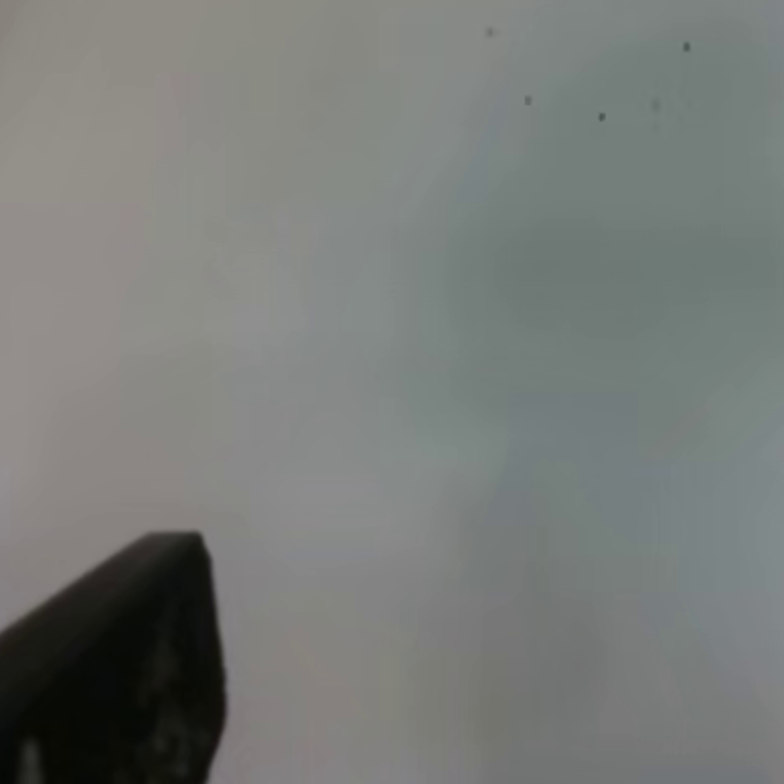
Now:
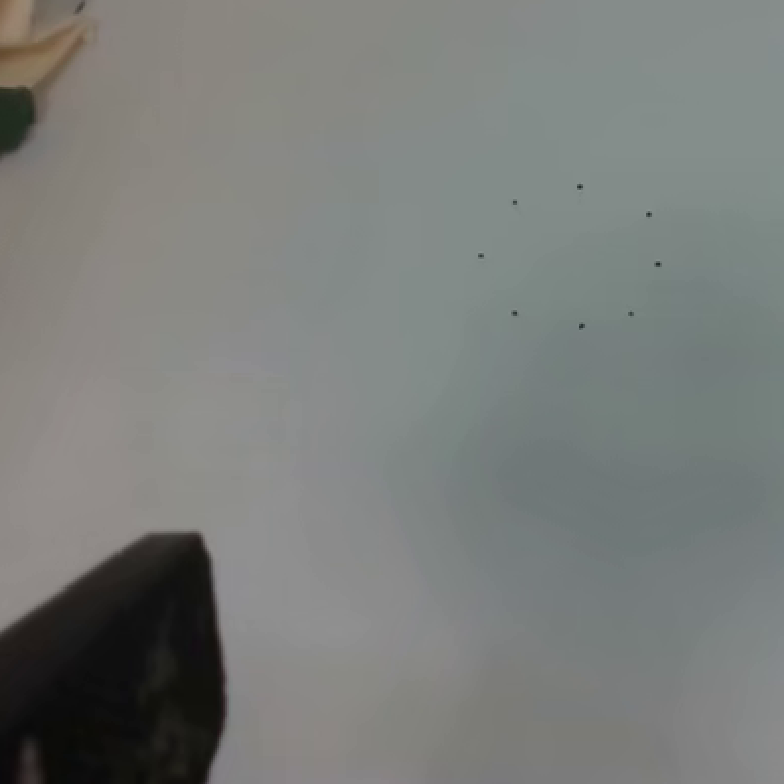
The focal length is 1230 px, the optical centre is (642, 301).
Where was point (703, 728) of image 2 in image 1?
[729, 560]
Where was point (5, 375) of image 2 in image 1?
out of view
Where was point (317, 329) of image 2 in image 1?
[317, 113]
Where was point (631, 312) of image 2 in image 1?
[662, 104]
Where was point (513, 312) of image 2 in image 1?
[532, 101]
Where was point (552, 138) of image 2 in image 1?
out of view
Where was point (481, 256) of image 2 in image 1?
[497, 33]
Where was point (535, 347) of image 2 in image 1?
[557, 141]
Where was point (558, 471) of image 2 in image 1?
[580, 281]
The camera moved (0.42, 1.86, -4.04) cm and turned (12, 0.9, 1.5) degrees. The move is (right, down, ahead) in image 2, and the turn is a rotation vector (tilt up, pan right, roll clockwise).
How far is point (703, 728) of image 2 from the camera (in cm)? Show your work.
Same point in image 1: (729, 560)
Lens distortion: small
Without the rotation = (729, 560) rotated by (-12, -0.9, -1.5) degrees = (726, 843)
Parallax in y = 843 - 728 = 115 px
Pixels from centre = 843 - 301 = 542 px
Depth = (focal length * move down - pixels from centre * move ahead) / parallax = (1230 * 1.86 - 542 * (-4.04)) / 115 = (2287.8 - (-2189.68)) / 115 = 4477.48 / 115 = 38.9 cm
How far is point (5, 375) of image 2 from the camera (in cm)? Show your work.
Same point in image 1: out of view, so can't triangulate
Estimated depth ≈ 47.4 cm
